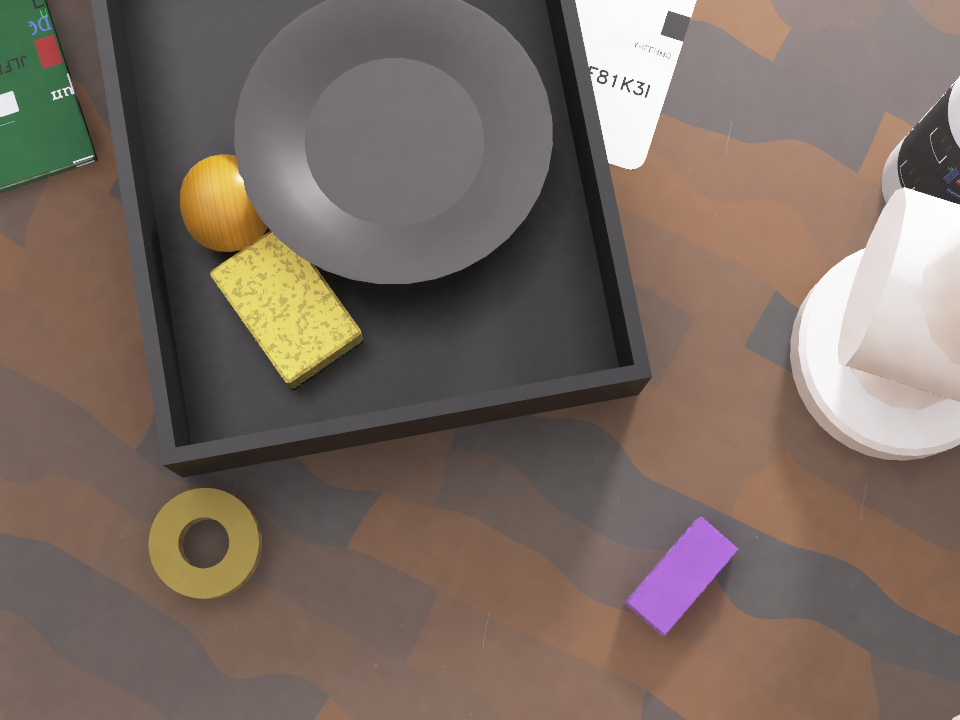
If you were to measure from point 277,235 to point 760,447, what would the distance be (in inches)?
13.36

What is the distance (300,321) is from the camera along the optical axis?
1.05 metres

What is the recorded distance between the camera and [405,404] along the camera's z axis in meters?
1.07

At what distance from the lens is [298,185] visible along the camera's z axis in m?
1.05

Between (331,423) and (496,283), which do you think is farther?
(496,283)

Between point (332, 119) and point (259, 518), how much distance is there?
260 millimetres

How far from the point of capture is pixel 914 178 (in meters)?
1.04

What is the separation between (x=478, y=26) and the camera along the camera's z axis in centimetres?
106.6

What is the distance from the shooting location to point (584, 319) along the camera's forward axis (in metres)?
1.08

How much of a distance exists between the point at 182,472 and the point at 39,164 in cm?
22.9

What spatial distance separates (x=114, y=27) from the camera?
3.468 feet

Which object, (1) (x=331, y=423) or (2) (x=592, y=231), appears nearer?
(1) (x=331, y=423)

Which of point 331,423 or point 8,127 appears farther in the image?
point 8,127

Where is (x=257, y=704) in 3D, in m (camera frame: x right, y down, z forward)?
(-0.140, 0.217, 1.044)

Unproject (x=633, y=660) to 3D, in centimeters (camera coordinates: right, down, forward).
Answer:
(9.8, 19.1, 105.2)

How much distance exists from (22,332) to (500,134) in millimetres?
337

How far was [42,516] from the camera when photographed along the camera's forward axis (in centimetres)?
106.1
